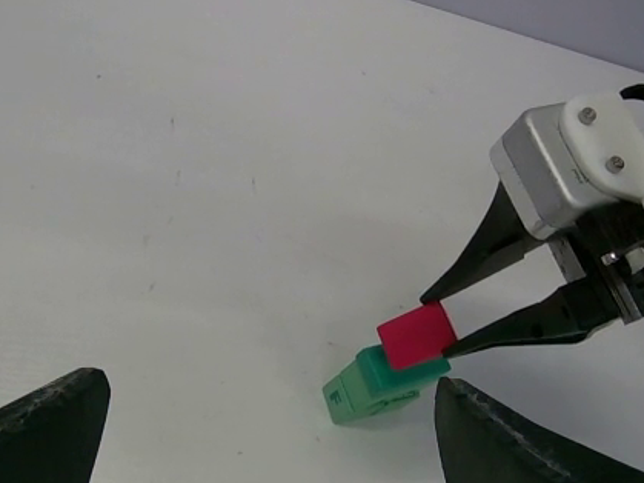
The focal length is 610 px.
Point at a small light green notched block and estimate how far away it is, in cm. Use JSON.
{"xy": [369, 389], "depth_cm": 39.2}
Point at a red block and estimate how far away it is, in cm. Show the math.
Pixel: (417, 337)
Endpoints: (384, 351), (451, 323)
Size in the image = √((451 − 384)² + (351 − 323)²) = 73 px
Real size ≈ 4.2 cm
Depth = focal length × real size ÷ size in the image = 610 × 4.2 ÷ 73 = 35.1 cm
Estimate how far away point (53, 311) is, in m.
0.407
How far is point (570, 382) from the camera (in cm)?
53.8
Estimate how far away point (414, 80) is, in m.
0.649
